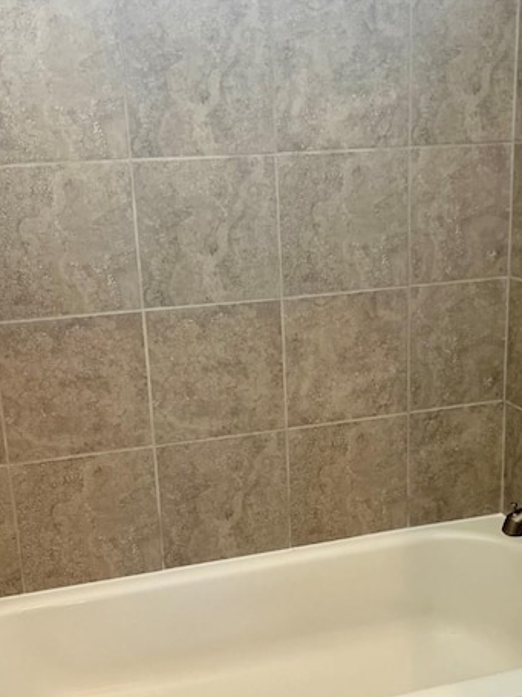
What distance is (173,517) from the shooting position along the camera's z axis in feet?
7.60

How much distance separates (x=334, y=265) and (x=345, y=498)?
591 mm

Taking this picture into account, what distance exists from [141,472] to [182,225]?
1.89ft

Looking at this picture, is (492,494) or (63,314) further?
(492,494)

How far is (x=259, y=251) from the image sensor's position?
7.28ft

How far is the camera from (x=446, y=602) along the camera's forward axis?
2.50 metres

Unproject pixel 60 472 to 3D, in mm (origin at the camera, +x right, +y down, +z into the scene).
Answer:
(-454, 282, 2225)

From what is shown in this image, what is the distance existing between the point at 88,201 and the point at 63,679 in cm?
110

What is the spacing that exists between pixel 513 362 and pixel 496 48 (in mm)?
743

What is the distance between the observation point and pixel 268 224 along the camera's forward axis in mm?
2211

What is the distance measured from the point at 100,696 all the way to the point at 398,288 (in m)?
1.20

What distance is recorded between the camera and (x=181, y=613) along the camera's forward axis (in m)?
2.32

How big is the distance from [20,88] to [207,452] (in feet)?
2.92

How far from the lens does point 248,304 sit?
224 centimetres

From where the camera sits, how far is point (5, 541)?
2226mm

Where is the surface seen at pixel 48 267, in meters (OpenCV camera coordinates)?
(-0.45, -0.17, 2.11)

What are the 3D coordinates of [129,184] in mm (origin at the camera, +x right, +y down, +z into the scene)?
(-278, -345, 2110)

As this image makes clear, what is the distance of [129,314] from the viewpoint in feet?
7.14

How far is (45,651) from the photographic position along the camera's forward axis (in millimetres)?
2248
